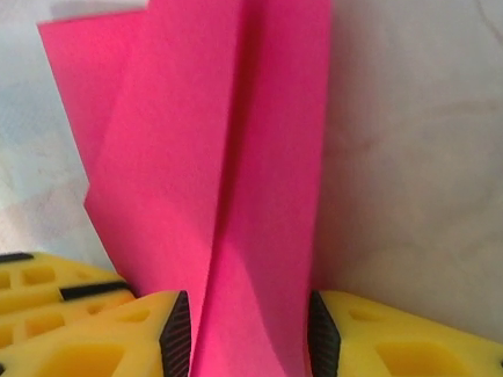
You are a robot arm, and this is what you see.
Q: gap between jaw tips and the paper at (204, 169)?
1) 3.1 cm
2) 0.9 cm
3) 1.6 cm
A: 1
